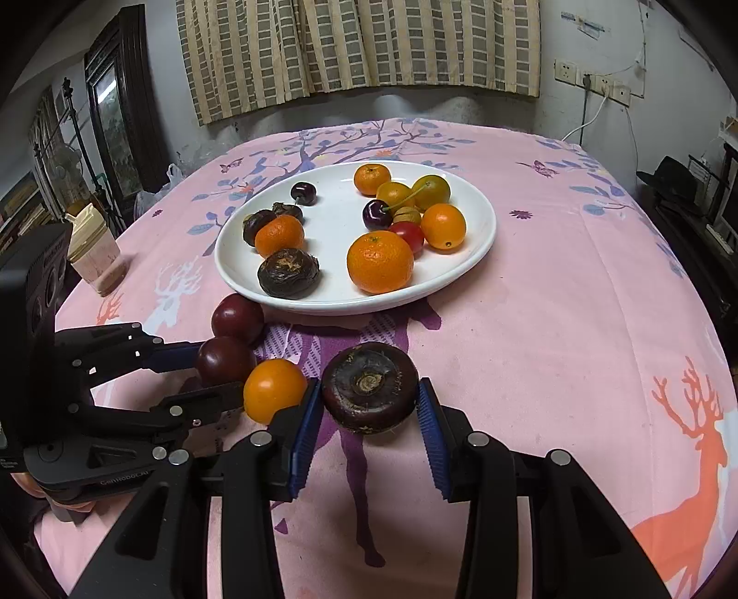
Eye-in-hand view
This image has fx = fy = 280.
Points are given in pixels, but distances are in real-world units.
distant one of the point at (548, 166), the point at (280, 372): The point at (548, 166)
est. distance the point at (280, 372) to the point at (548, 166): 50.0 centimetres
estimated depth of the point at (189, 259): 28.5 centimetres
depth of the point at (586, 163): 35.8 centimetres
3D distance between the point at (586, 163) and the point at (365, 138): 43.6 centimetres
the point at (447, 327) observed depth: 18.3 centimetres
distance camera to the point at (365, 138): 48.1 centimetres
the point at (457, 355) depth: 16.8 centimetres
